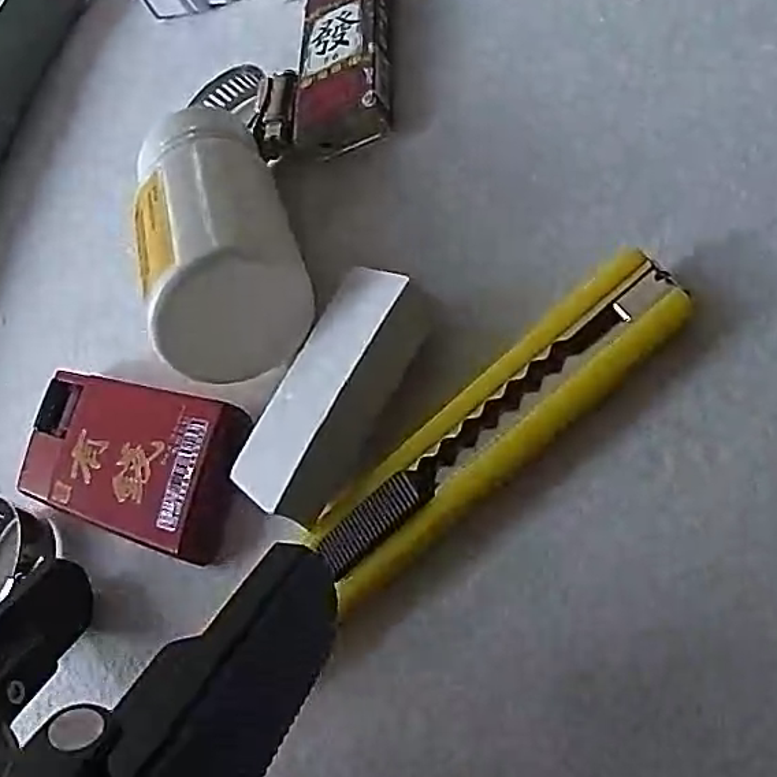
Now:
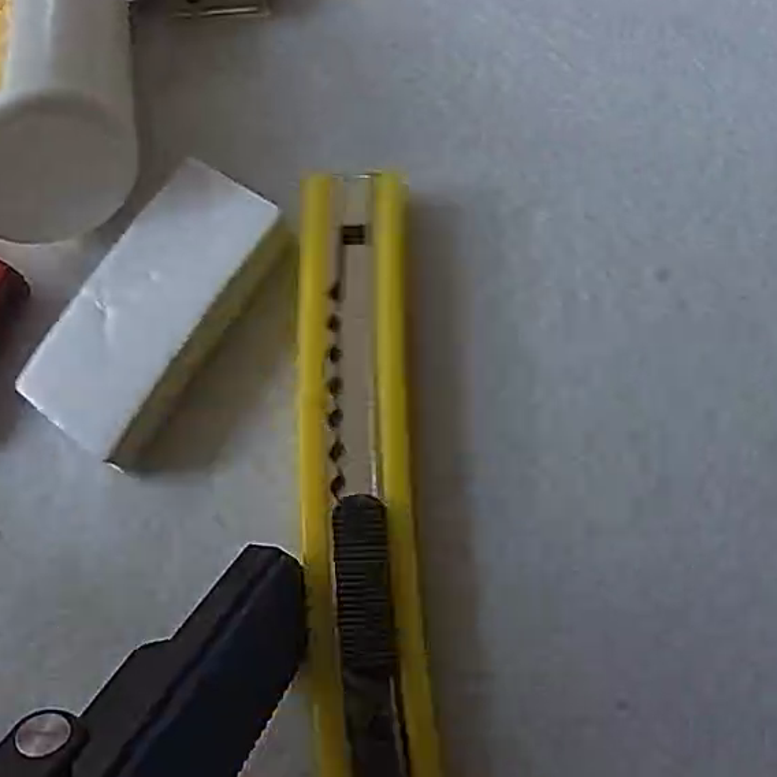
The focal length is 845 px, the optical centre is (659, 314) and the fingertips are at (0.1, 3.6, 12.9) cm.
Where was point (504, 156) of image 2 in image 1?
[619, 185]
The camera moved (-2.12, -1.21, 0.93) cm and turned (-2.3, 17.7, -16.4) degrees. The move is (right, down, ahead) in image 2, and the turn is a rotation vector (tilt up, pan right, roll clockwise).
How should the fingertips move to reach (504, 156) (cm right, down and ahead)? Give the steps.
Same point in image 1: (619, 185)
Lens distortion: small
Corrected for the turn = (619, 185) rotated by (2.3, -17.7, 16.4) degrees = (394, 96)
Parallax in x = 394 - 504 = -110 px
Pixels from centre = 394 - 659 = -265 px
Depth = (focal length * move right - pixels from centre * move ahead) / parallax = (845 * (-2.12) - (-265) * 0.93) / (-110) = (-1791.4 - (-246.45)) / (-110) = -1544.95 / (-110) = 14.0 cm
Right of the camera = (x - centre x) * depth / focal length = (504 - 659) * 14.0 / 845 = -2.6 cm
Down from the camera = (y - centre y) * depth / focal length = (156 - 314) * 14.0 / 845 = -2.6 cm
Offset = (right, down, depth) - fingertips = (-2.6, -2.6, 14.0) - (0.1, 3.6, 12.9) = (-2.7, -6.2, 1.1) cm
Between the fingers? no
